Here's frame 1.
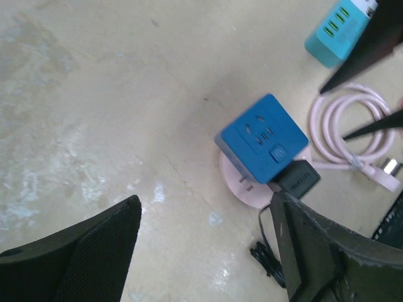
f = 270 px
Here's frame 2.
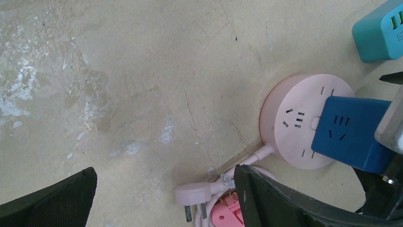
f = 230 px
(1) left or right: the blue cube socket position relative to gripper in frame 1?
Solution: right
